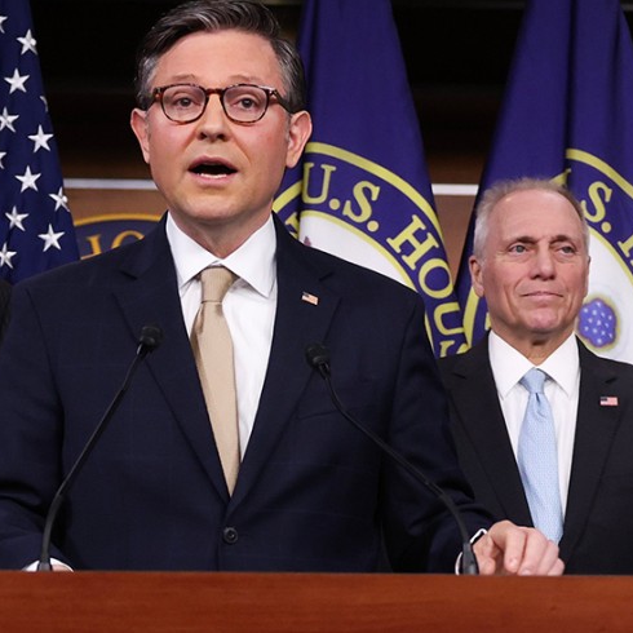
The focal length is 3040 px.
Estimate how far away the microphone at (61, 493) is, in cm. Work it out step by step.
Edges: (153, 325), (37, 569)
Real span across the view ≈ 32.9 cm
Apparent span = √((153 - 37)² + (569 - 325)²) = 270 px
Depth = focal length · real span / apparent span = 3040 · 32.9 / 270 = 370.4 cm
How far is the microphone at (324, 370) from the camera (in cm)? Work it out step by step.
Edges: (312, 346), (479, 567)
Real span across the view ≈ 35.2 cm
Apparent span = √((479 - 312)² + (567 - 346)²) = 277 px
Depth = focal length · real span / apparent span = 3040 · 35.2 / 277 = 386.3 cm
